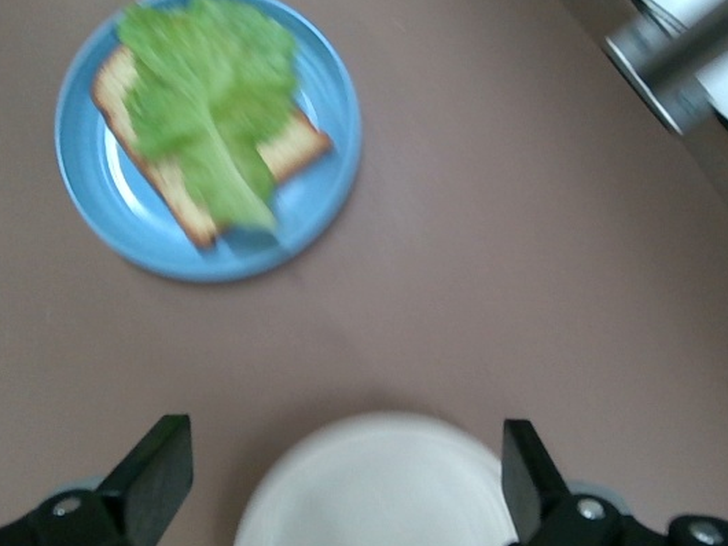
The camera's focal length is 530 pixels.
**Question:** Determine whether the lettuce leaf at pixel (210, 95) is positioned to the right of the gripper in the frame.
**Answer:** no

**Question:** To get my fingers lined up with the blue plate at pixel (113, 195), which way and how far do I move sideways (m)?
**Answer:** left: 0.161 metres

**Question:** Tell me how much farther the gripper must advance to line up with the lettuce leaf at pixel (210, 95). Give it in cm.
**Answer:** 17.1 centimetres

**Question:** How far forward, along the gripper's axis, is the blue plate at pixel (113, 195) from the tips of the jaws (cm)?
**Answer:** 18.2 centimetres

